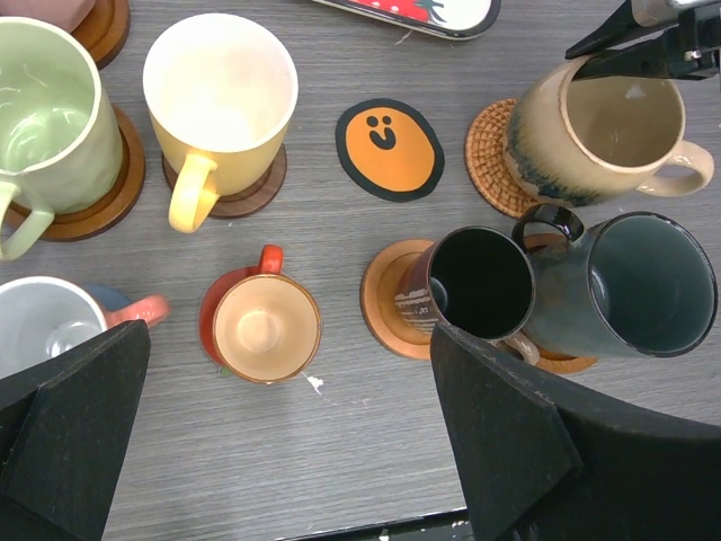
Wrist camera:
Q1. Let me know the depth of the orange coaster at column 103, row 28. Give it in millimetres. Digits only.
A1. 351

Q2. How far should you strafe to line up with the wicker coaster at column 495, row 183 in millimetres?
A2. right 163

Q3. Does the yellow cup at column 219, row 78 appear on the left or right relative to the tool tip?
A3. left

Q4. left or right to line up w/ the orange coaster at column 103, row 28?
A4. left

Q5. how much to nudge the hand left or right for the pale green cup at column 17, row 113
Give it in millimetres.
A5. left 174

